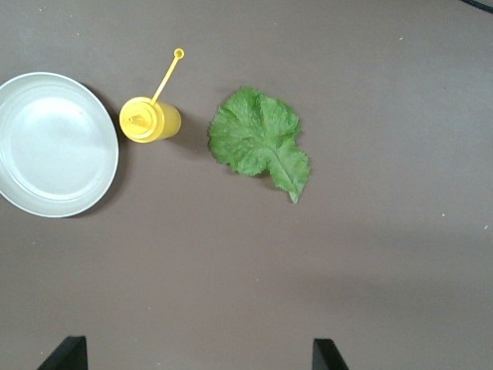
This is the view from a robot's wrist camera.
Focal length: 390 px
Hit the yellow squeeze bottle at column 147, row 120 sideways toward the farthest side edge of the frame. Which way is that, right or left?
Right.
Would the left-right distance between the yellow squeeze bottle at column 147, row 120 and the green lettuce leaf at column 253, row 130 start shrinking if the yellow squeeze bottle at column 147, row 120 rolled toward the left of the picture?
No.
